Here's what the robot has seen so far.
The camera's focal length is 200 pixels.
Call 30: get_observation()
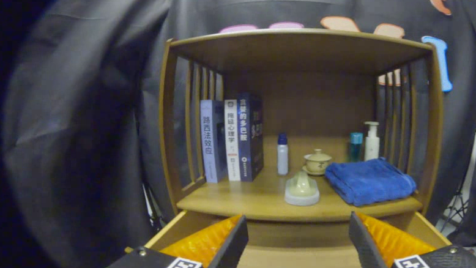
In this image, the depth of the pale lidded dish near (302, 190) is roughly 376 mm.
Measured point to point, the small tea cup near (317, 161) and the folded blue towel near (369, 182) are 201 mm apart.
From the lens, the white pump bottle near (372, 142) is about 496 mm away.
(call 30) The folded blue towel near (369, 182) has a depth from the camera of 325 mm.
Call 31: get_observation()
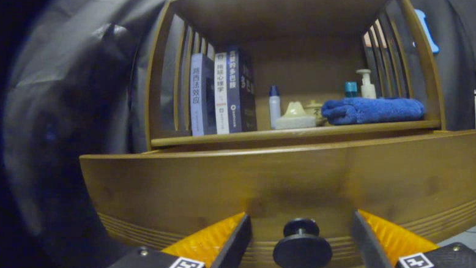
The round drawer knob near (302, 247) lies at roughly 102 mm from the camera.
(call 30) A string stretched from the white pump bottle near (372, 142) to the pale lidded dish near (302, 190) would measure 311 mm.
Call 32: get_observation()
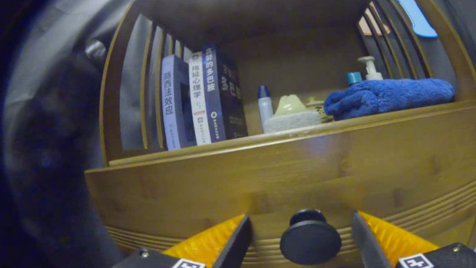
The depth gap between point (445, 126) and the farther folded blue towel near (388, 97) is 57 mm.
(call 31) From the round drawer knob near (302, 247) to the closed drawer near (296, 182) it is 56 mm.
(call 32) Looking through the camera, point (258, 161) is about 176 mm away.
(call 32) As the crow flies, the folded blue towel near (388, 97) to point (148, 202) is 315 mm.
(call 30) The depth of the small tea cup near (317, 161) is 521 mm.
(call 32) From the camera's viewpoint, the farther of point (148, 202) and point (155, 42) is point (155, 42).
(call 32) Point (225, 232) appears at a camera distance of 129 mm.
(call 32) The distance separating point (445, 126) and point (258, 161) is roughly 200 mm.
